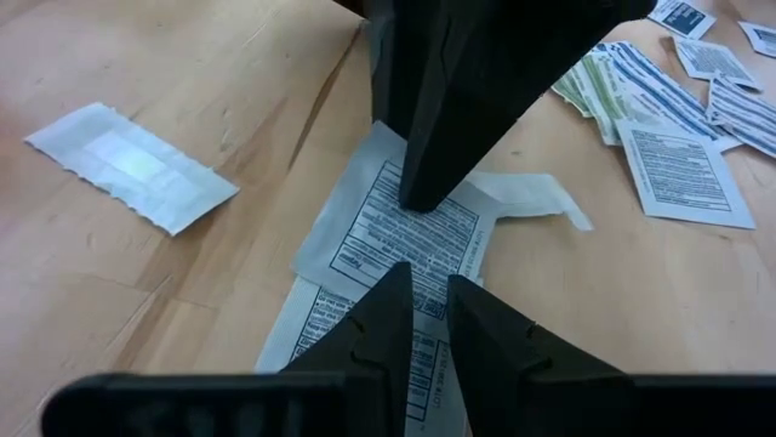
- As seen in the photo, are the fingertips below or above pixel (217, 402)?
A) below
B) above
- B
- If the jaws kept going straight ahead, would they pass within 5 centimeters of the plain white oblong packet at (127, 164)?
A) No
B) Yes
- A
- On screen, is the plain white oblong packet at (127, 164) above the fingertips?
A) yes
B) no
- A
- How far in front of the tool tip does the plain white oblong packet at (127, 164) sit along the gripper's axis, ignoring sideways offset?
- 20 millimeters
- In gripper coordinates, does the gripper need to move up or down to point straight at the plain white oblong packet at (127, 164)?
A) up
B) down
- A
